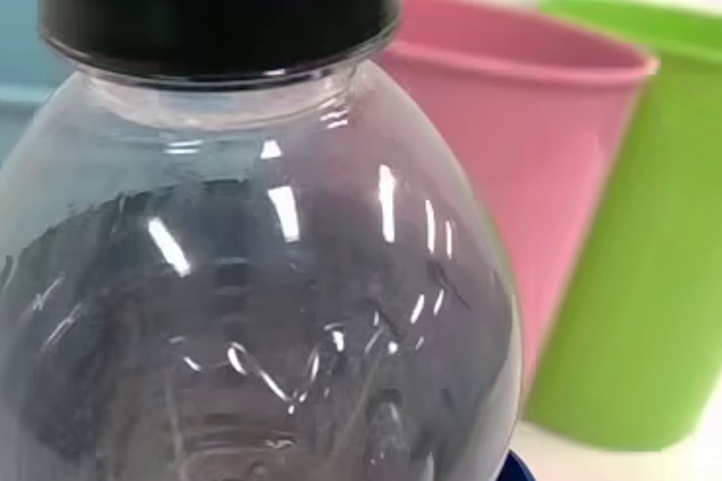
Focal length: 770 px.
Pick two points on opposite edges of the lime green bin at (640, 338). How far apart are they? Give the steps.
Physical size ≈ 26.7 cm
Edges: (622, 448), (639, 3)
Apparent size = √((639 − 622)² + (448 − 3)²) = 445 px
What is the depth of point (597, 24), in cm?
47.1
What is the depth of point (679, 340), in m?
0.406
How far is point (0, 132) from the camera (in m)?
0.190
